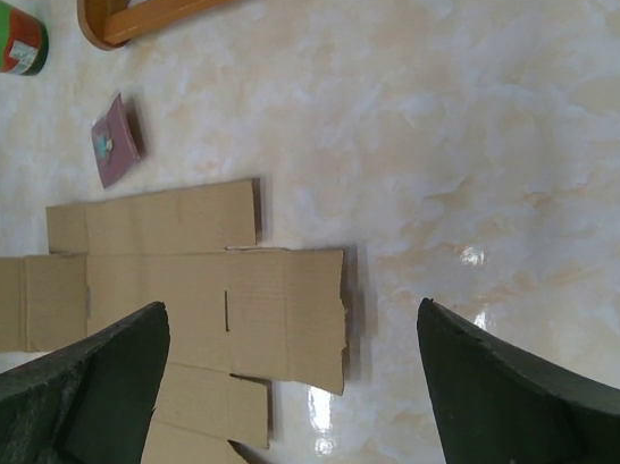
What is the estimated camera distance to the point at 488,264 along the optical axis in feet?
0.753

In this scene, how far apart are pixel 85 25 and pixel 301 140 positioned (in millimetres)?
211

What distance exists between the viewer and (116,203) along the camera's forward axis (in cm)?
39.3

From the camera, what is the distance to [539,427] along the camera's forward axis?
7.4 centimetres

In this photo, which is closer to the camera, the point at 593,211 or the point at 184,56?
the point at 593,211

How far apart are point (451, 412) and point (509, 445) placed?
0.104 ft

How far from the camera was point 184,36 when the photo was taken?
1.151 feet

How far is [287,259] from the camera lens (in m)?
0.297

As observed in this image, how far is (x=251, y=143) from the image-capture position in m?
0.314

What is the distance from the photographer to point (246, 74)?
0.317 m

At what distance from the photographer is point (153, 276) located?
14.53 inches

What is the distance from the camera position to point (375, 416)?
26.2 cm

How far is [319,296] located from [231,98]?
0.157 m

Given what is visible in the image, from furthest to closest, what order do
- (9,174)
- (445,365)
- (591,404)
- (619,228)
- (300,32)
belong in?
1. (9,174)
2. (300,32)
3. (619,228)
4. (445,365)
5. (591,404)

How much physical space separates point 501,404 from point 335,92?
227 millimetres

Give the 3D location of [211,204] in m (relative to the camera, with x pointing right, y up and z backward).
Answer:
(-0.074, 0.020, -0.334)

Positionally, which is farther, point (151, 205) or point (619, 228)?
point (151, 205)

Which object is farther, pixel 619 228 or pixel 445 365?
pixel 619 228

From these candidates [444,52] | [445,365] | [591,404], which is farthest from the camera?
[444,52]

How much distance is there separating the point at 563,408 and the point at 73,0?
0.521 metres

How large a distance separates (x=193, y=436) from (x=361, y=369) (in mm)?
164

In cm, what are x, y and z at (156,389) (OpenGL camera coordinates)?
(-4.6, -4.7, -13.1)

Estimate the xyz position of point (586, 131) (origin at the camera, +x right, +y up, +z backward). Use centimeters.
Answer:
(12.8, 4.7, -20.8)
